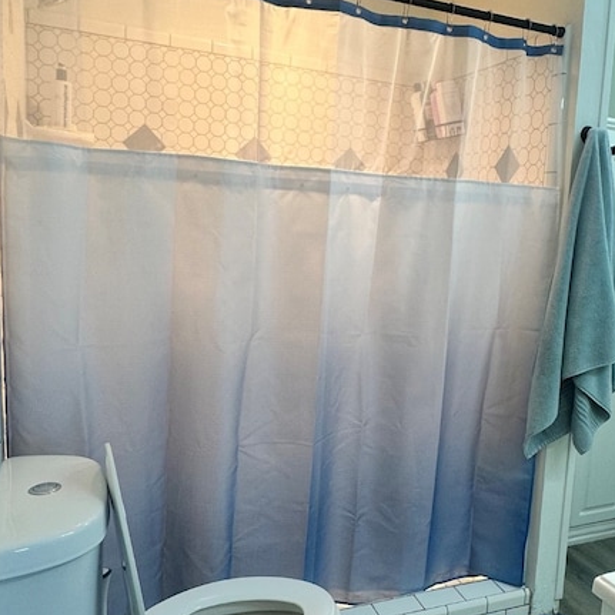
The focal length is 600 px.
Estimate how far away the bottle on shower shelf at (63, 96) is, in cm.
144.9
